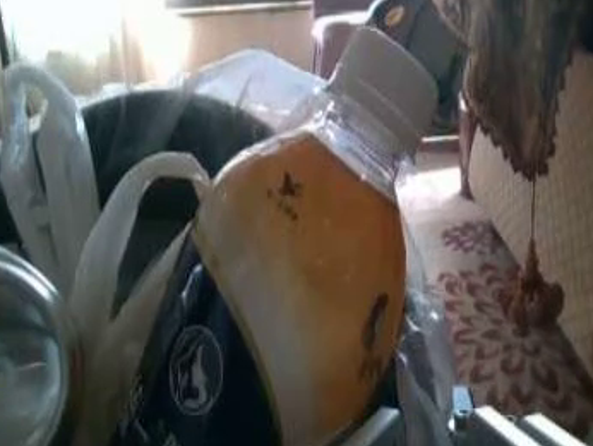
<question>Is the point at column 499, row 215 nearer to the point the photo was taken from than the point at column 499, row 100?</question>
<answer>No.</answer>
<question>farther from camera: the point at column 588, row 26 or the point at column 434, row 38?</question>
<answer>The point at column 434, row 38.</answer>
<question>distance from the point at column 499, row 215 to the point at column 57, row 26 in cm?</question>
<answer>266.9 centimeters.</answer>
